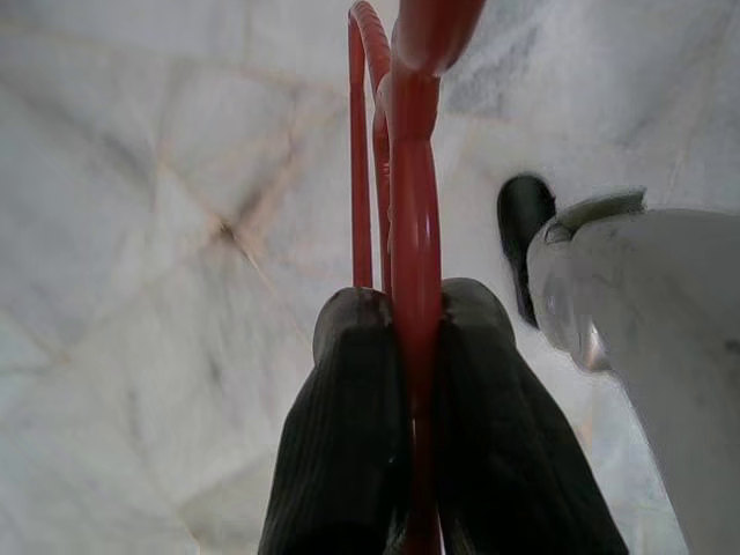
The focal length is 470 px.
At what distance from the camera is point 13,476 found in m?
0.880

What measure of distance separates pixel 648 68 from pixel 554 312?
38.1 cm

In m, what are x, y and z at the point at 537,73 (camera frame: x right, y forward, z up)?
(0.197, 0.570, 0.247)

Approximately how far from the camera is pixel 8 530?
0.903 m

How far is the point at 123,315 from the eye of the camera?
2.530 feet

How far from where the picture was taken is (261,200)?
660 mm

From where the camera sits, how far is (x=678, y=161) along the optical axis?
1.845ft

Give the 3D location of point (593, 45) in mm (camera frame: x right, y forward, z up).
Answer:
(260, 555, 274)

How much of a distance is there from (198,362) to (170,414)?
0.116 m

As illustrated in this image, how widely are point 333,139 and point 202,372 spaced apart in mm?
415

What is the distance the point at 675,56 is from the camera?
21.43 inches

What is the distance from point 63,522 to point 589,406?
3.173 ft

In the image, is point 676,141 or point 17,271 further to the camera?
point 17,271

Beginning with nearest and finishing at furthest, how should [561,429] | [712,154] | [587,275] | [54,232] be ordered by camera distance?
[561,429] < [587,275] < [712,154] < [54,232]

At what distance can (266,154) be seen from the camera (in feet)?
2.120

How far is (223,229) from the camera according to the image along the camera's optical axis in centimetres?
67.9

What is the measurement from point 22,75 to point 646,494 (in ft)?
3.769

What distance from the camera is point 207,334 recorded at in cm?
71.8

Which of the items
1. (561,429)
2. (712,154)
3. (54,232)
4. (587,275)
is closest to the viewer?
(561,429)

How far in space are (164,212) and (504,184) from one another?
0.499 m

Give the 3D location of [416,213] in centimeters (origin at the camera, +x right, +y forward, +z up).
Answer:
(0.7, 7.8, 1.0)

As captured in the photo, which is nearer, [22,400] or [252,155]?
[252,155]
